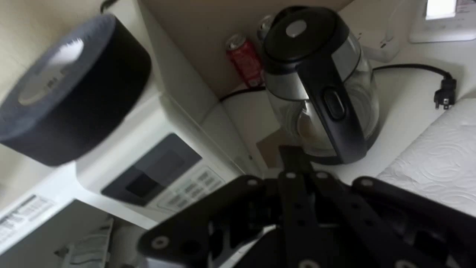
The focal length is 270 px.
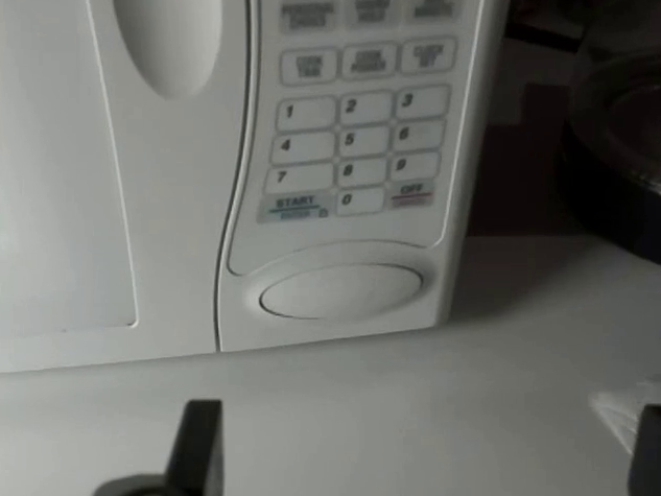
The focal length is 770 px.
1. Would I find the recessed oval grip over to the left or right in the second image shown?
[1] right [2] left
[2]
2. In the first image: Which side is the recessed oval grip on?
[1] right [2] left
[1]
